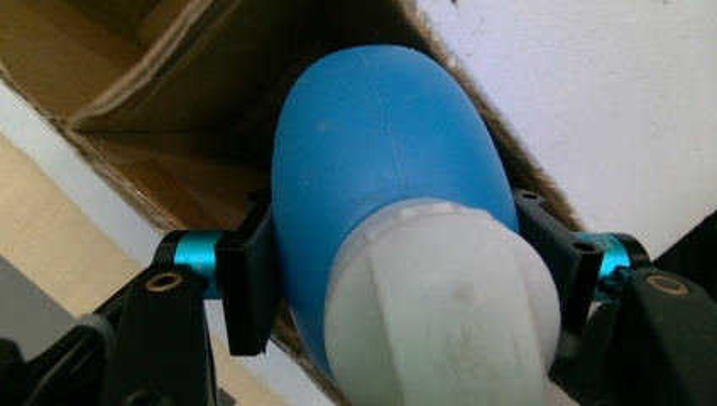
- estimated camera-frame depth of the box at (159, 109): 133 mm
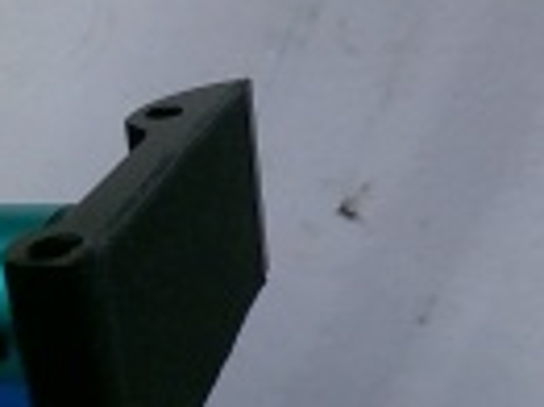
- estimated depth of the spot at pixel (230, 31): 302 mm
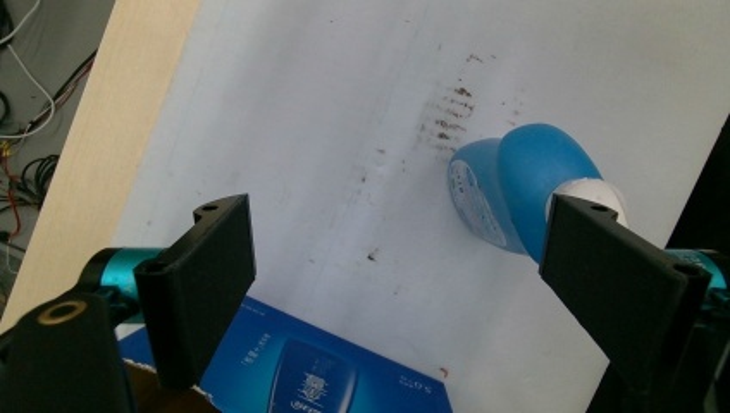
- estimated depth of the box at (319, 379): 276 mm
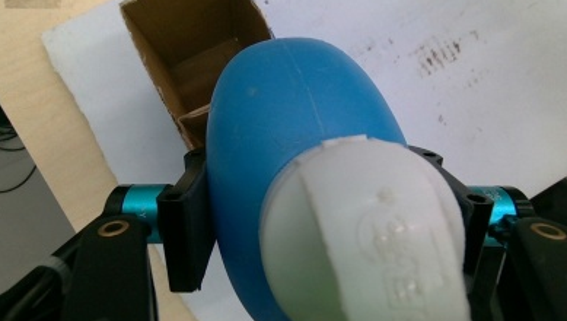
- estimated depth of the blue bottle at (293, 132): 80 mm
